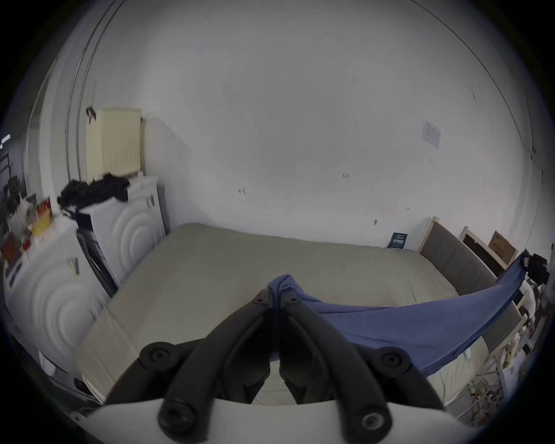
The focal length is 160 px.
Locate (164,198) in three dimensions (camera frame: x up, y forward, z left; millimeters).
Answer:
(190, 1078, 882)

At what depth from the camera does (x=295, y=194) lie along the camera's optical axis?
1023mm

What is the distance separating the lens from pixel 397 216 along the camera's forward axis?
41.11 inches

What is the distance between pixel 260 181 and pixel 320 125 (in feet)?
1.65

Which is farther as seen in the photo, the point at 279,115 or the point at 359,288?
the point at 279,115

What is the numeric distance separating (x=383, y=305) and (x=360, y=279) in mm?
197

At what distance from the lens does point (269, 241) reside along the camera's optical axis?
3.370ft

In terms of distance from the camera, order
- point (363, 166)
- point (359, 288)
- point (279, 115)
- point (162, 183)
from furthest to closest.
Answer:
point (162, 183) > point (363, 166) > point (279, 115) > point (359, 288)

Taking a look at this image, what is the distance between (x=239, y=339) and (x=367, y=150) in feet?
3.66

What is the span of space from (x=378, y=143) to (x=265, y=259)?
99.8 cm

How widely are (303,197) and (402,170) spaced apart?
29.46 inches

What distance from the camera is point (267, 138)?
0.88m

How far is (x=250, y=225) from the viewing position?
3.728ft

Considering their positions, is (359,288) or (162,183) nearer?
(359,288)

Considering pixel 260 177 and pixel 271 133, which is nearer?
pixel 271 133

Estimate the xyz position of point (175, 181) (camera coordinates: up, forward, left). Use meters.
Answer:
(0.301, 1.016, 0.737)

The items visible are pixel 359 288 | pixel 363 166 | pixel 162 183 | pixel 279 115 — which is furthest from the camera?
pixel 162 183

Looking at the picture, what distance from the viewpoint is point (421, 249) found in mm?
1075

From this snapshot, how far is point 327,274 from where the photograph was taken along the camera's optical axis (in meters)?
0.81

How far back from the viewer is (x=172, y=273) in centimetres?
64.9

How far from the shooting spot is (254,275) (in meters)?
0.74

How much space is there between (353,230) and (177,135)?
4.613 ft

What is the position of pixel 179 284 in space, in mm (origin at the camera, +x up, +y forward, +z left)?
(-272, 611, 437)
